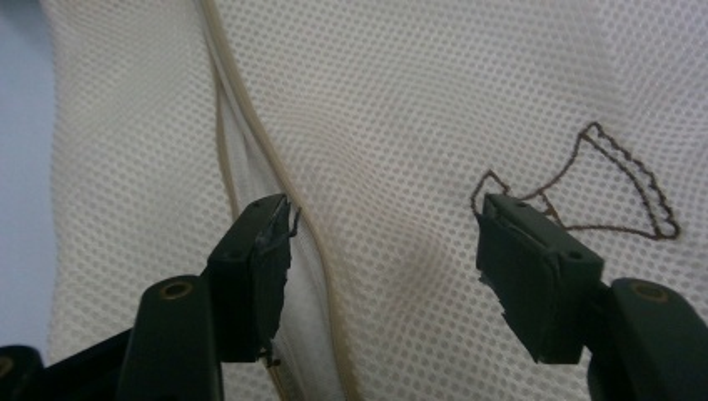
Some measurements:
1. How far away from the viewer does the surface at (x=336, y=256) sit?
13.3 centimetres
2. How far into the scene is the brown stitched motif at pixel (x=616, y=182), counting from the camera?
14.4 centimetres
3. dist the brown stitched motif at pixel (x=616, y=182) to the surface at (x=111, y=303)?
20.1 centimetres
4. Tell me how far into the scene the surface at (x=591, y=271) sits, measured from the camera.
6.8 centimetres
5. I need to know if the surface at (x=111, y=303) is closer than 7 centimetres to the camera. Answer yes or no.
No
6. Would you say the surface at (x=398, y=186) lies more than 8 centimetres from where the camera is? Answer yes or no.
Yes
